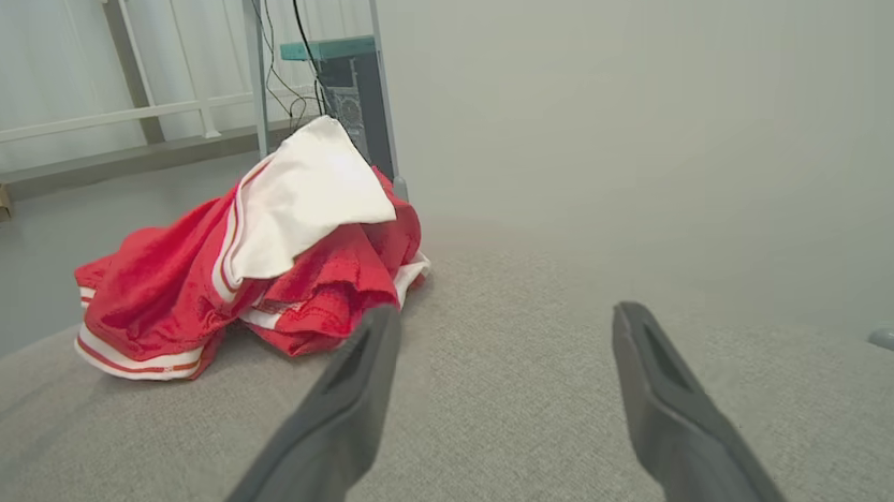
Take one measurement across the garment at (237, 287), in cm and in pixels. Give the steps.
True size ≈ 20.4 cm
Endpoints: (103, 371), (391, 191)
Size in pixels = √((391 - 103)² + (371 - 191)²) = 340 px
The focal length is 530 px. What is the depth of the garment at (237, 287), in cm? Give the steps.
Depth = focal length · true size / size in pixels = 530 · 20.4 / 340 = 31.8 cm
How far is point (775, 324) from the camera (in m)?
0.352
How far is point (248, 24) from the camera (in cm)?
183.4
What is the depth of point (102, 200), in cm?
214.7
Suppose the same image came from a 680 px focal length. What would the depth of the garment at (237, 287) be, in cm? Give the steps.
Depth = focal length · true size / size in pixels = 680 · 20.4 / 340 = 40.8 cm
